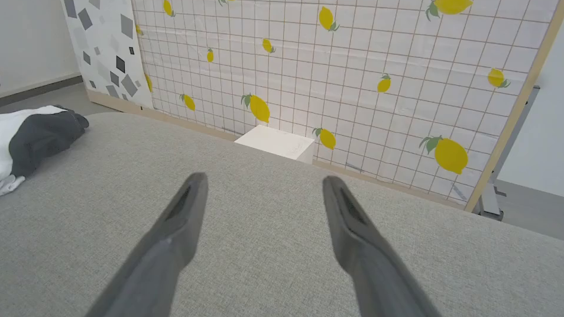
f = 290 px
In terms of distance from the camera, by what margin does the point at 556,209 exceed the point at 296,233, in cm? Leave out the unit.
62.0
In terms of distance from the camera, by what margin does the point at 54,171 exceed the point at 519,279, in cm? Leave out the unit.
9.9
In terms of distance from the camera, by what margin does the point at 80,97 exceed the point at 224,64, in cm? Leave out the unit.
60.3
